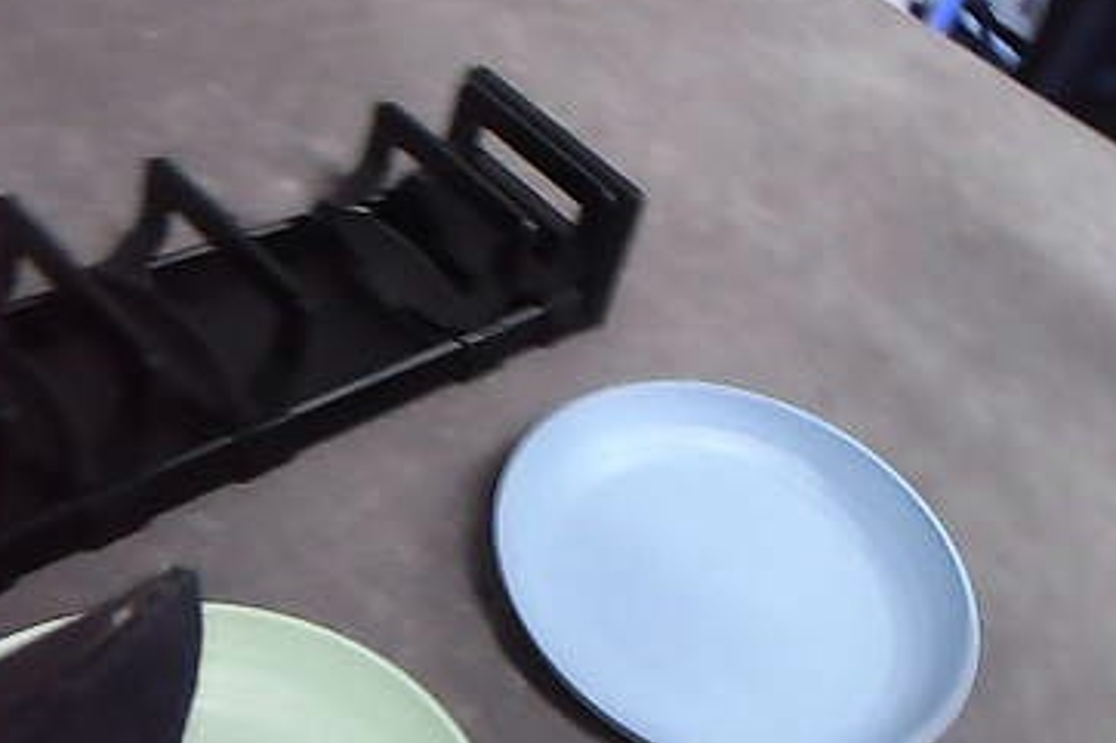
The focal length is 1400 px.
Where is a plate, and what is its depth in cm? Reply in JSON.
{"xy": [722, 568], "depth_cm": 57.7}
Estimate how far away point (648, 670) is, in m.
0.525
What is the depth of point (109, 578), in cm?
49.4
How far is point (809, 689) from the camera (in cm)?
54.1
